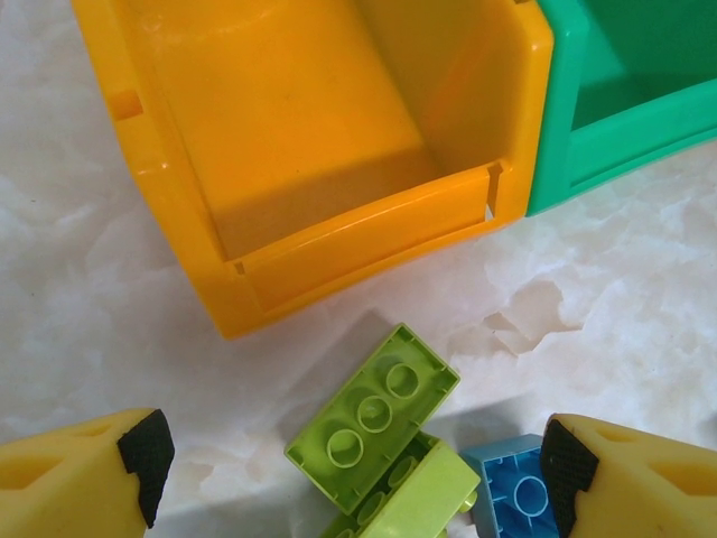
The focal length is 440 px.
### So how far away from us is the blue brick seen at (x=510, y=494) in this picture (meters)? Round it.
about 0.15 meters

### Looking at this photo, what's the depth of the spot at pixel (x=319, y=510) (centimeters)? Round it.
about 16 centimeters

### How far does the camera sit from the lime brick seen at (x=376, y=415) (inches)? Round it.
about 6 inches

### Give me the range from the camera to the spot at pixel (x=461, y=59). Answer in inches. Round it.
about 6 inches

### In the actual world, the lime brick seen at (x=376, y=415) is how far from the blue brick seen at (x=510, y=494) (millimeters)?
about 54 millimeters

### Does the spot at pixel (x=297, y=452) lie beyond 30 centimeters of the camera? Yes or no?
no

